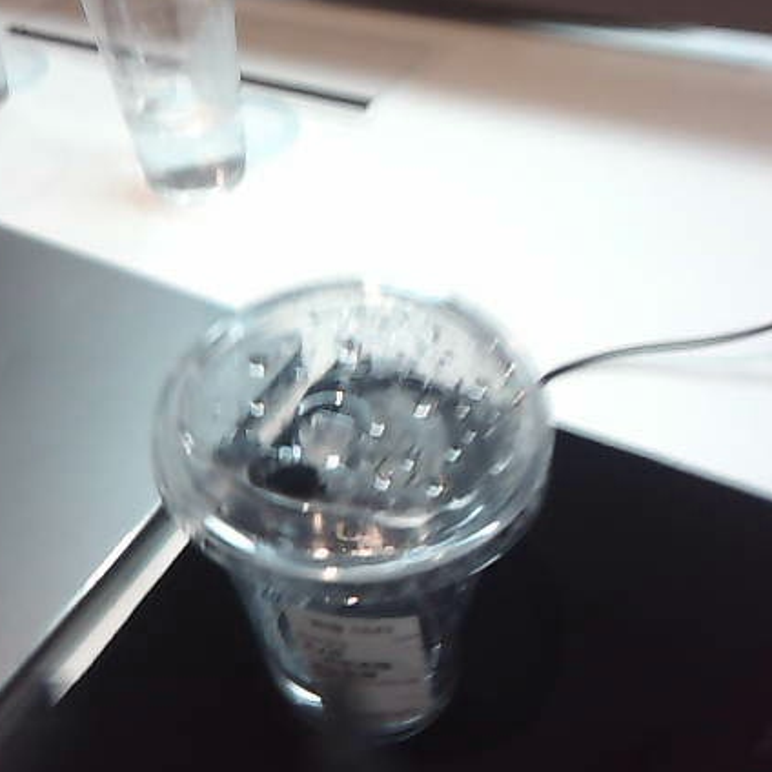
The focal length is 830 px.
The true width of the cup seen at (355, 439) is 3.4 in.
